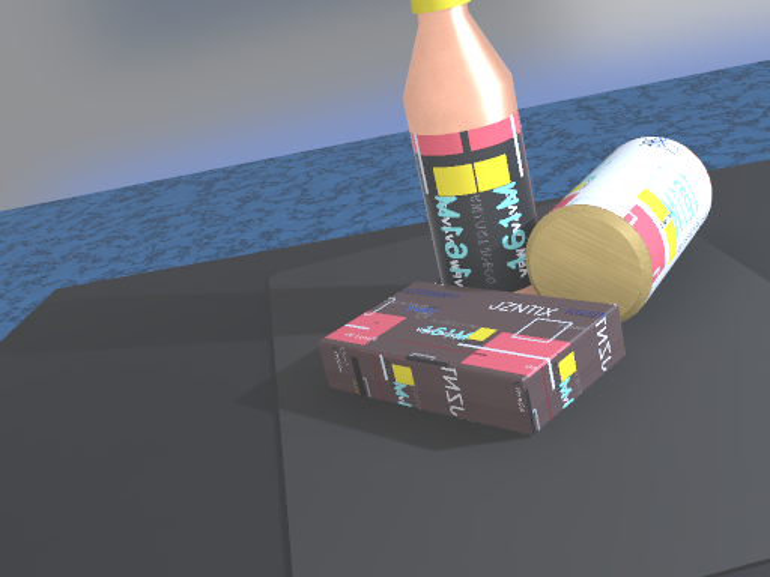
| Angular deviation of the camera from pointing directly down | 70° |
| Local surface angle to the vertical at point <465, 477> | 90° |
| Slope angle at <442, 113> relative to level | 90° |
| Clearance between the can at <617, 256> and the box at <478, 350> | 1.4 centimeters |
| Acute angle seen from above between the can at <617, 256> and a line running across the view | 59° |
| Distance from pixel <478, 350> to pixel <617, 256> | 8.9 centimeters |
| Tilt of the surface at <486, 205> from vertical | 0° |
